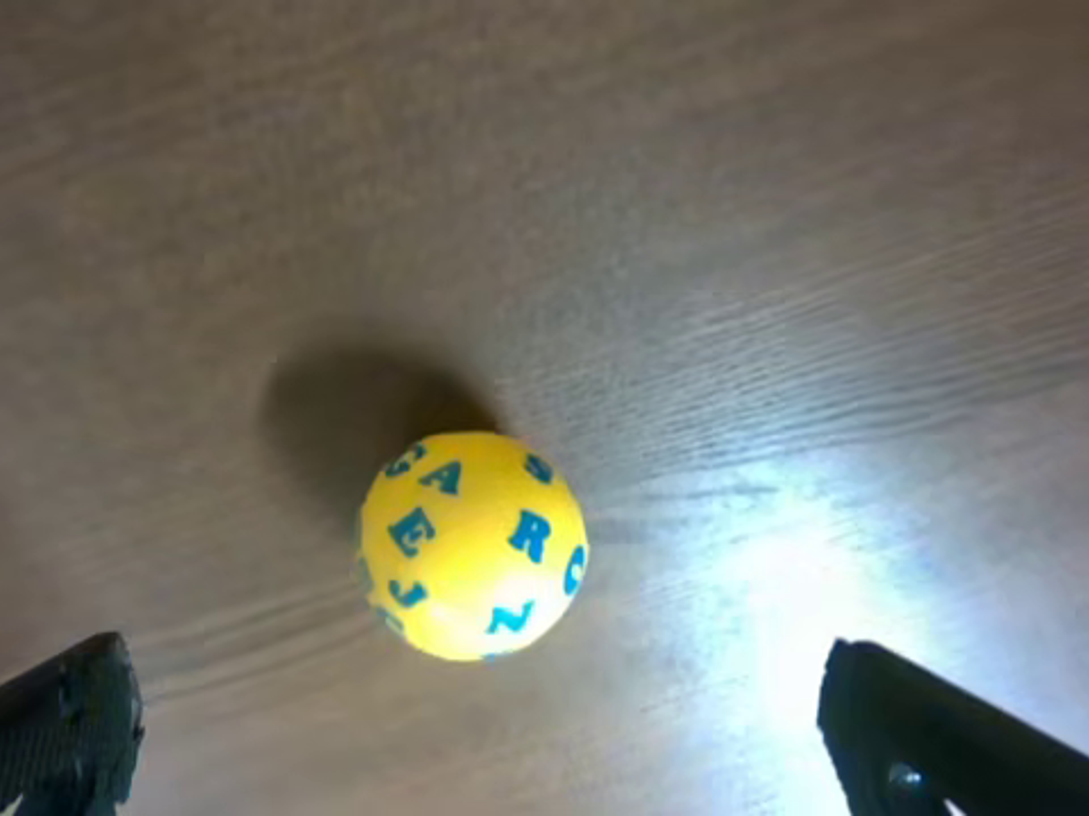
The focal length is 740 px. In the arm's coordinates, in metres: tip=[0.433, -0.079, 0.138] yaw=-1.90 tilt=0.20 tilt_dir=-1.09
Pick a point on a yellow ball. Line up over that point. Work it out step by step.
Yellow ball: pixel (473, 524)
Spot straight below the gripper: (426, 386)
Offset right in the image ~ 0.008 m
Offset up in the image ~ -0.021 m
Image right, in the arm's axes = (cos(yaw), sin(yaw)) = (cos(-1.90), sin(-1.90)) = (-0.323, -0.946)
Image up, in the arm's axes = (-sin(yaw), cos(yaw)) = (0.946, -0.323)
Move = offset right * image right + offset up * image up = 0.008 * (-0.323, -0.946) + (-0.021) * (0.946, -0.323) = (-0.022, -0.001) m
Goal = tip + move = (0.433, -0.079) + (-0.022, -0.001) = (0.411, -0.080) m
Distance to move = sqrt((-0.022)**2 + (-0.001)**2) = 0.022 m
Lined up before moving (within 0.02 m)? 0.022 >= 0.02, so no
